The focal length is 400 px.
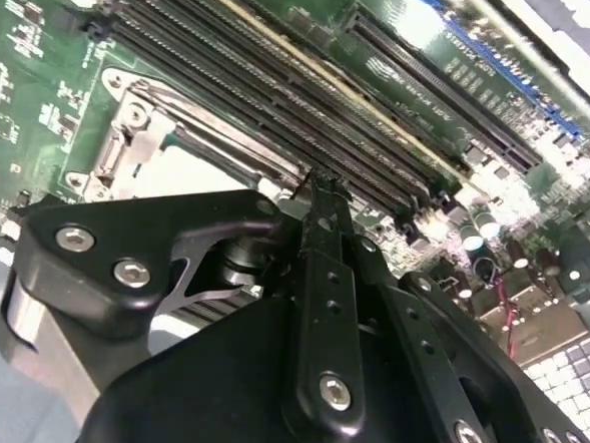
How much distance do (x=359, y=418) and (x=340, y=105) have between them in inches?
4.43

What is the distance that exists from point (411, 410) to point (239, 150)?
0.116 m

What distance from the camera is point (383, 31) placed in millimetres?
123

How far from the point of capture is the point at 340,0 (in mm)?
127

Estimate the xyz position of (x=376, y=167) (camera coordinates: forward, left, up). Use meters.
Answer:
(0.159, -0.032, 0.021)

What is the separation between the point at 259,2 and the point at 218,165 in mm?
62

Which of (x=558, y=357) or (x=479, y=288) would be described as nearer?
(x=558, y=357)

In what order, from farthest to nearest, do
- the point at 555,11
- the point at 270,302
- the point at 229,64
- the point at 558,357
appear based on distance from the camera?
the point at 558,357 > the point at 229,64 > the point at 270,302 > the point at 555,11

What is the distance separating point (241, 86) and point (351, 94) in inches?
1.57

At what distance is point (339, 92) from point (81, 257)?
0.350 ft

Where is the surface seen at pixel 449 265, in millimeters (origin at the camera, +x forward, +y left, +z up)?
(192, -75, -21)

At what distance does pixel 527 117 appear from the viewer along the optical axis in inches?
5.76

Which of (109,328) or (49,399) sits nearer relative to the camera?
(109,328)

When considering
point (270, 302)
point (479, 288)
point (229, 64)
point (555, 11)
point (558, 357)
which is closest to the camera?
point (555, 11)

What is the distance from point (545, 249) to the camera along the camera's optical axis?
18.3cm

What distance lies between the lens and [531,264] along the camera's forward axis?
18.5 cm

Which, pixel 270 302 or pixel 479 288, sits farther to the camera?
pixel 479 288

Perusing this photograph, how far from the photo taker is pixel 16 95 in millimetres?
155

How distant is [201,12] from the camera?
0.129 m

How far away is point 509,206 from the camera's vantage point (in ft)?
0.561

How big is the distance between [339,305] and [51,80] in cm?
14.2

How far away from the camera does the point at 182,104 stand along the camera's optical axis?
5.88 inches

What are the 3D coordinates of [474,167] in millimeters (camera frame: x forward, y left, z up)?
(160, -72, 22)
